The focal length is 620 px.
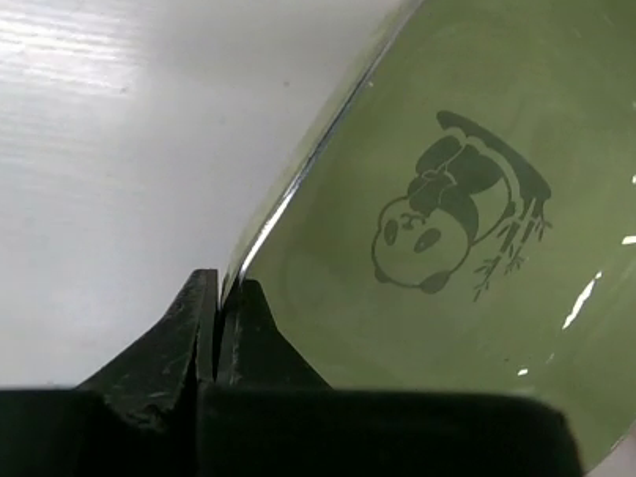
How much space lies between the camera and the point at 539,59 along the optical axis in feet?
0.679

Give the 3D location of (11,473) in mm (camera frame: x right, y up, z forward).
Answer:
(-16, -12, 30)

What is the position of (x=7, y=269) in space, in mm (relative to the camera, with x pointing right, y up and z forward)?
(-173, -18, 328)

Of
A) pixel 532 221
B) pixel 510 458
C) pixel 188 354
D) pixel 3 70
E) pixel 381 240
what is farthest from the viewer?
pixel 3 70

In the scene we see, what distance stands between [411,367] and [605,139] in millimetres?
101

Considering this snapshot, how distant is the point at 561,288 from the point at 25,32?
10.73 inches

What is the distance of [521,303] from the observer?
0.211 meters

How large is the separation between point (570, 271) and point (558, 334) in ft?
0.070

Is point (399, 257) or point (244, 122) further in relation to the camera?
point (244, 122)

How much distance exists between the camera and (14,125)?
1.013 ft

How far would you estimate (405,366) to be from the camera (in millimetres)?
196

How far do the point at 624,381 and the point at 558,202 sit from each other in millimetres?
60

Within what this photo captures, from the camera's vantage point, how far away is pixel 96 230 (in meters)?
0.335

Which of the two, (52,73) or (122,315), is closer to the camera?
(52,73)

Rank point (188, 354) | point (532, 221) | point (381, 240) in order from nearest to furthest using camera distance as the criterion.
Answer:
point (188, 354) → point (381, 240) → point (532, 221)

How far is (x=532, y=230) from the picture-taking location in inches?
8.32

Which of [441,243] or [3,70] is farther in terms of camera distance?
[3,70]

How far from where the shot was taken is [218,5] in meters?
0.318

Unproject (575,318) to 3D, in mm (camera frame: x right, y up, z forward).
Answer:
(85, -27, 216)

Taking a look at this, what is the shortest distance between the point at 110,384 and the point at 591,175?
18.6cm

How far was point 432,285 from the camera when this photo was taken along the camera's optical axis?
7.85 inches

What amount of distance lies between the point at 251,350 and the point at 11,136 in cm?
27.2

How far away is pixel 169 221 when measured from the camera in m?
0.343
